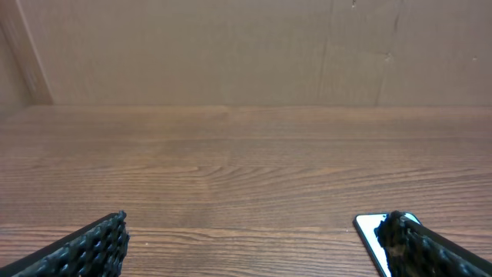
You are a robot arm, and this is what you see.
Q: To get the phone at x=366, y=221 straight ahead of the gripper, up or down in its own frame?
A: down
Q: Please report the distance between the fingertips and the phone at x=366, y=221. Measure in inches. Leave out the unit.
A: 10.2
